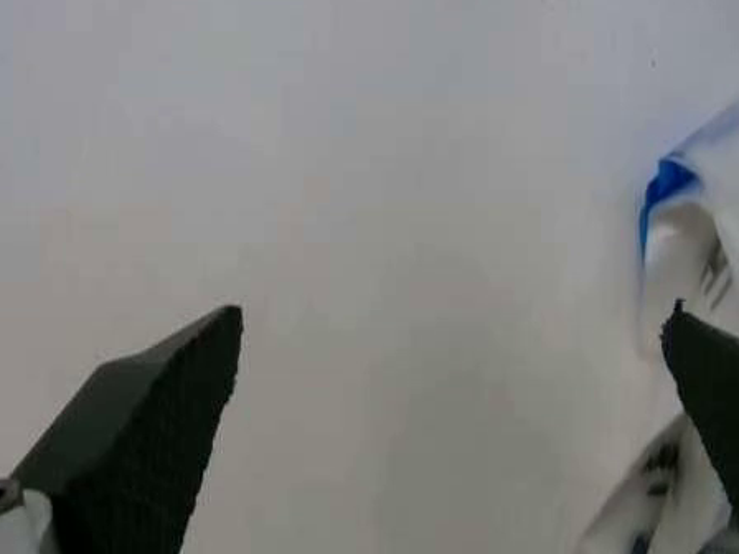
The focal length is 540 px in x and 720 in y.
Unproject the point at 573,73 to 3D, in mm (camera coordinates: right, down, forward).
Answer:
(157, -117, 412)

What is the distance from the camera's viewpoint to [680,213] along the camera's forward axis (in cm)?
38.6

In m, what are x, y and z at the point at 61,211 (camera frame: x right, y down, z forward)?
(-0.274, -0.043, 0.500)

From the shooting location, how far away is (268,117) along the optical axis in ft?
1.497

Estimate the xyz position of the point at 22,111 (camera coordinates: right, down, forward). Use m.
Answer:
(-0.299, -0.106, 0.489)

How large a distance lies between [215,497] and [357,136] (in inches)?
11.64

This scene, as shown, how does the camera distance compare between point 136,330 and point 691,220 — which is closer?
point 691,220

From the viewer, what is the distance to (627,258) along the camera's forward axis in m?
0.427

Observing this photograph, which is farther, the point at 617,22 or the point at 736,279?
the point at 617,22

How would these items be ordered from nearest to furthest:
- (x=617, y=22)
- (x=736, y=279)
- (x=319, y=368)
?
(x=736, y=279) < (x=617, y=22) < (x=319, y=368)

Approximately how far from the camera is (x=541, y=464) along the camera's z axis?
18.40 inches

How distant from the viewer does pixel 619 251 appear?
16.81 inches

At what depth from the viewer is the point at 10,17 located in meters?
0.477

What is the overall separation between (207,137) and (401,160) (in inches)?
6.50

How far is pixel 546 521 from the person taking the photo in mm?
475

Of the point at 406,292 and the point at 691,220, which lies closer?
the point at 691,220

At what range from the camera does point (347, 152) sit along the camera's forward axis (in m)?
0.450

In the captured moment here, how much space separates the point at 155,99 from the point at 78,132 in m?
0.076

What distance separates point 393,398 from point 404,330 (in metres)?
0.049

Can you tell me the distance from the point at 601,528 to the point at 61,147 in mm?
530

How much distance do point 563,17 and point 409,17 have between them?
117mm

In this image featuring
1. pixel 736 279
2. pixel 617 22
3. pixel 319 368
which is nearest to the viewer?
pixel 736 279

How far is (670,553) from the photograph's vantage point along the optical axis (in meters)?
0.407
